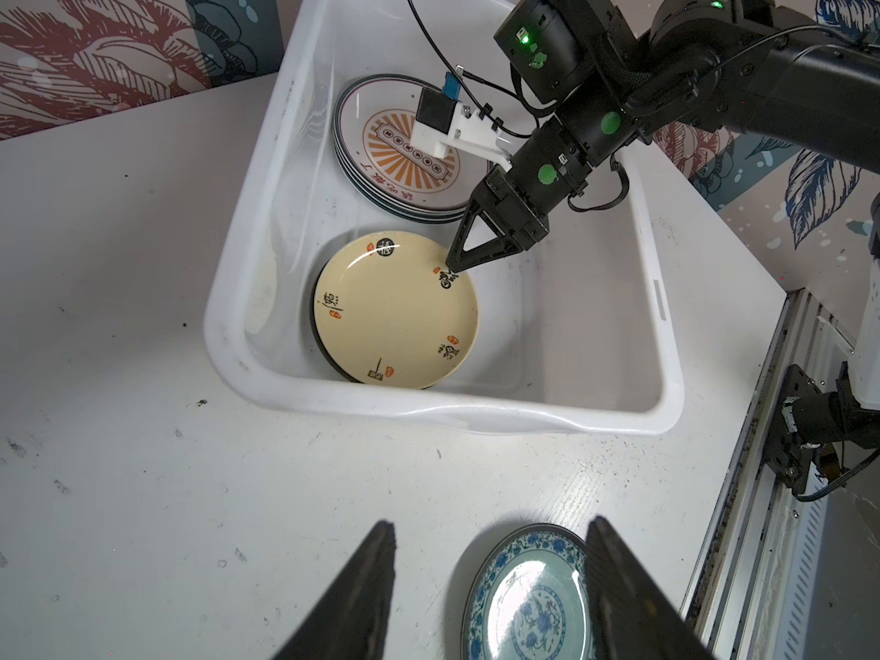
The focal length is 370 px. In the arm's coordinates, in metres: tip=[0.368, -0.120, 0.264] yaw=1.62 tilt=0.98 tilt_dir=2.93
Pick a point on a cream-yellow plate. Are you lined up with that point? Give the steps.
Cream-yellow plate: pixel (395, 310)
Going straight down, the gripper lands at: (374, 528)
Offset right in the image ≈ -0.004 m
Offset up in the image ≈ 0.178 m
Image right, in the arm's axes = (cos(yaw), sin(yaw)) = (cos(1.62), sin(1.62)) = (-0.049, 0.999)
Image up, in the arm's axes = (-sin(yaw), cos(yaw)) = (-0.999, -0.049)
Move = offset right × image right + offset up × image up = -0.004 × (-0.049, 0.999) + 0.178 × (-0.999, -0.049) = (-0.178, -0.013) m
Target = tip + move = (0.368, -0.120) + (-0.178, -0.013) = (0.190, -0.133) m
Length of the move = √((-0.178)² + (-0.013)²) = 0.178 m
Lined up (within 0.02 m)? 0.178 ≥ 0.02, so no
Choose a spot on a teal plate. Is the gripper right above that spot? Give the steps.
Teal plate: pixel (527, 601)
Going straight down, the gripper lands at: (374, 528)
Offset right in the image ≈ 0.139 m
Offset up in the image ≈ -0.054 m
Image right, in the arm's axes = (cos(yaw), sin(yaw)) = (cos(1.62), sin(1.62)) = (-0.049, 0.999)
Image up, in the arm's axes = (-sin(yaw), cos(yaw)) = (-0.999, -0.049)
Move = offset right × image right + offset up × image up = 0.139 × (-0.049, 0.999) + (-0.054) × (-0.999, -0.049) = (0.047, 0.142) m
Target = tip + move = (0.368, -0.120) + (0.047, 0.142) = (0.415, 0.022) m
Length of the move = √(0.047² + 0.142²) = 0.150 m
Lined up (within 0.02 m)? 0.150 ≥ 0.02, so no
